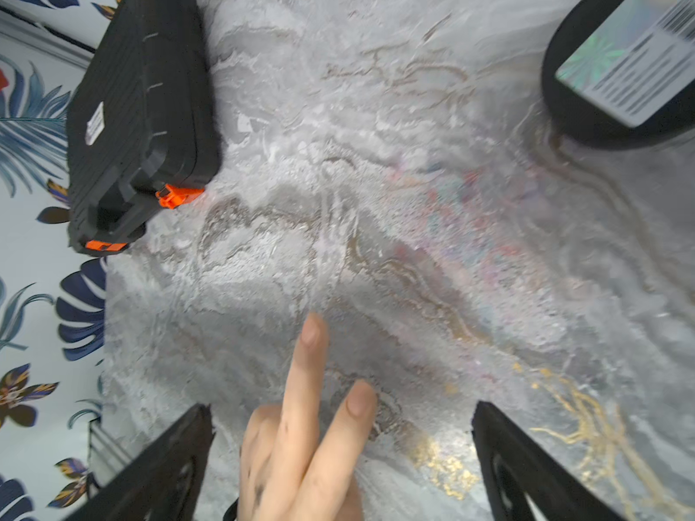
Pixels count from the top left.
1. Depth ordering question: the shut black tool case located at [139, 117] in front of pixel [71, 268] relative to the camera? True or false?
True
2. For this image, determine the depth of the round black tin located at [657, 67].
About 140 mm
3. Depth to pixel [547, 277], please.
About 180 mm
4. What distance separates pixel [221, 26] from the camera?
About 384 mm
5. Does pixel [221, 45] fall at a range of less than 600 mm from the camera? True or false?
True
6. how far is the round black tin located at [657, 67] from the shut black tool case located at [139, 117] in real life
About 446 mm
